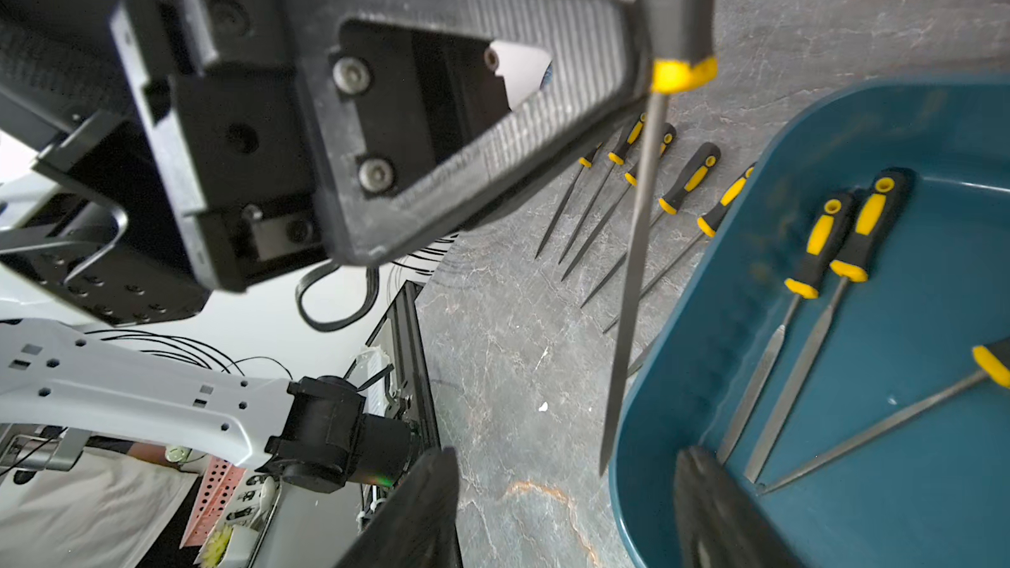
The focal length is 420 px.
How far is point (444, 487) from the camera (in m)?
0.09
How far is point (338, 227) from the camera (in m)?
0.10
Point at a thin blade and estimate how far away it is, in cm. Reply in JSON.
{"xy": [820, 332], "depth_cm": 23.1}
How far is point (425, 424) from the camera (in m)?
0.49
